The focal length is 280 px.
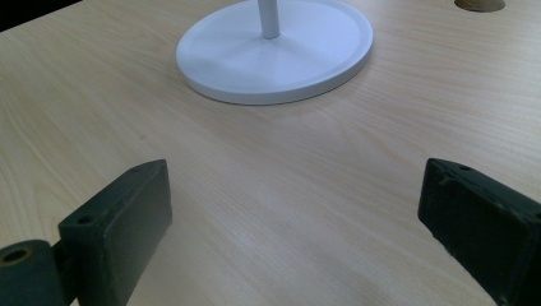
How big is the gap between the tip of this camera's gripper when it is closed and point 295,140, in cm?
9.8

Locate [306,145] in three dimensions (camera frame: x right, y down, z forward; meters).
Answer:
(0.027, -0.005, 0.204)

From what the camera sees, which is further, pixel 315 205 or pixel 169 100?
pixel 169 100

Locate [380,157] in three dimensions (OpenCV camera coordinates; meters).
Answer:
(0.076, 0.003, 0.190)

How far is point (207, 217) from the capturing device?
17.5 centimetres

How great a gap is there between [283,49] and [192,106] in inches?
4.19

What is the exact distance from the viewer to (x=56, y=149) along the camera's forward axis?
0.766ft

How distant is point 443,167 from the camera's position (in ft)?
0.27

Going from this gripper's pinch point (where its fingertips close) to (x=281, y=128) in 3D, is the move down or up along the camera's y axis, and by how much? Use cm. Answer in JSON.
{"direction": "up", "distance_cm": 2.6}

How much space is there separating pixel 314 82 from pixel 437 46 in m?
0.14

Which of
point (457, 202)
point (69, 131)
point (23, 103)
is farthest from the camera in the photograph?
point (23, 103)

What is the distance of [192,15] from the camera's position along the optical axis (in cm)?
38.3

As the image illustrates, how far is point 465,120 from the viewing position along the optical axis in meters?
0.20

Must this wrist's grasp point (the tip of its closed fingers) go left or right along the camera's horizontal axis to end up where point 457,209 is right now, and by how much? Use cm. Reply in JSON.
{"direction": "right", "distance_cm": 4.4}

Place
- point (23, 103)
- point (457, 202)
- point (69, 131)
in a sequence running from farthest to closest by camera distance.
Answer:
point (23, 103) → point (69, 131) → point (457, 202)

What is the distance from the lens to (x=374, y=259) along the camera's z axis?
5.80 inches

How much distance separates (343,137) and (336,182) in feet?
0.14

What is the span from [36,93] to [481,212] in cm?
39.0

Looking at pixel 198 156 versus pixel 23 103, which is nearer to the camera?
pixel 198 156

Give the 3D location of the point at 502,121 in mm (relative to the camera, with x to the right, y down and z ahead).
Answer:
(167, -22, 198)

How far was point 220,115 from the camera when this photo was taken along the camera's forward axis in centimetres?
23.8

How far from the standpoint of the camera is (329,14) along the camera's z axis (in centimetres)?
31.1

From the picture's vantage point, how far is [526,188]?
6.46 inches

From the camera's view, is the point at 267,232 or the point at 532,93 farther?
the point at 532,93

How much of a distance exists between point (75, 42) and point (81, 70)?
8.5 centimetres

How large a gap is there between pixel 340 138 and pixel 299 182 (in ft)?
0.16

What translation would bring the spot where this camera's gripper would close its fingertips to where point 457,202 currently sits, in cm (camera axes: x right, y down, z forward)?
(4.4, 0.7, -3.5)
